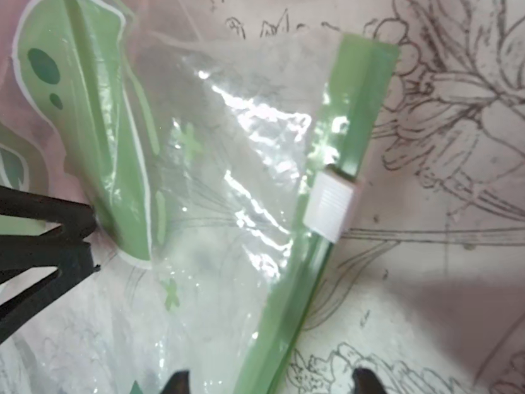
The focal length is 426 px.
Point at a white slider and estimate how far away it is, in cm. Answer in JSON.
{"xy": [330, 206], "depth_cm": 9.9}
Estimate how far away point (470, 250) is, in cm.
10.2
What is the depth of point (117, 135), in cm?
16.6
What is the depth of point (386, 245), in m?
0.115
